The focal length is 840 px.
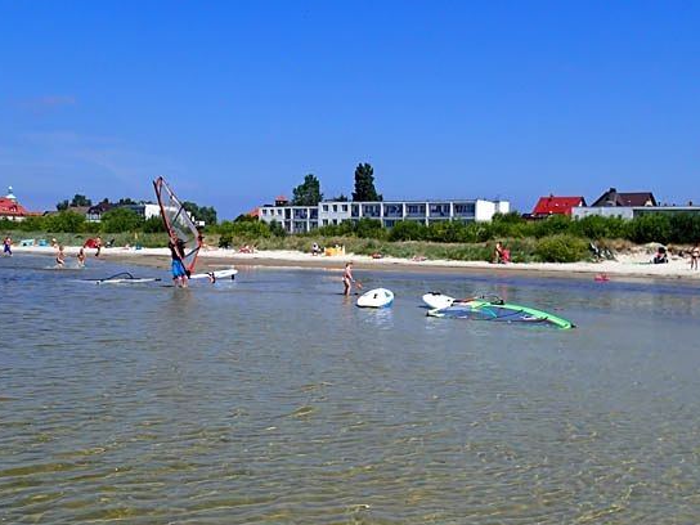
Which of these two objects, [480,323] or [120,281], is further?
[120,281]

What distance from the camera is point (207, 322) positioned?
880 inches

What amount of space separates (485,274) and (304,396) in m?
46.0

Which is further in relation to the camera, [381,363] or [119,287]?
[119,287]

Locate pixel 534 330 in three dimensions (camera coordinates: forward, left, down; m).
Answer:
(22.04, -4.89, 1.80)

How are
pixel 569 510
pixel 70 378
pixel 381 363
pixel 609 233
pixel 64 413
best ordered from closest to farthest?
pixel 569 510, pixel 64 413, pixel 70 378, pixel 381 363, pixel 609 233

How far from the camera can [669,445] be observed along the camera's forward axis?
9632mm

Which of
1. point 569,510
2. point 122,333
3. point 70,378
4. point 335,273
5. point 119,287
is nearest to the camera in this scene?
point 569,510

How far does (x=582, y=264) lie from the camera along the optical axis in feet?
205

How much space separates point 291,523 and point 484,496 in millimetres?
1915

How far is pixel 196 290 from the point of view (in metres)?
36.4

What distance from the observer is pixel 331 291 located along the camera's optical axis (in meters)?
37.4

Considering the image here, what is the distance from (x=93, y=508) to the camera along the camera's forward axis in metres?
6.82

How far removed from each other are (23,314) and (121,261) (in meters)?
43.5

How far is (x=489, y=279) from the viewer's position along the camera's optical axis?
165 ft

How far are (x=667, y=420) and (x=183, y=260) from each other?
31.6 metres

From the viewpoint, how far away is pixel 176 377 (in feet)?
43.7

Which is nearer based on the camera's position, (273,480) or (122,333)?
(273,480)

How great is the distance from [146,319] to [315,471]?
51.1ft

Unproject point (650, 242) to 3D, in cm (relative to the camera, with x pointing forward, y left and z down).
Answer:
(6857, -2463, -157)

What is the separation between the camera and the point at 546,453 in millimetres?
9082

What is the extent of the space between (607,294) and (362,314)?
17.9 m

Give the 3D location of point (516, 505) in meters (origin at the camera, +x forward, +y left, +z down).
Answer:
(7.25, -1.48, 2.15)
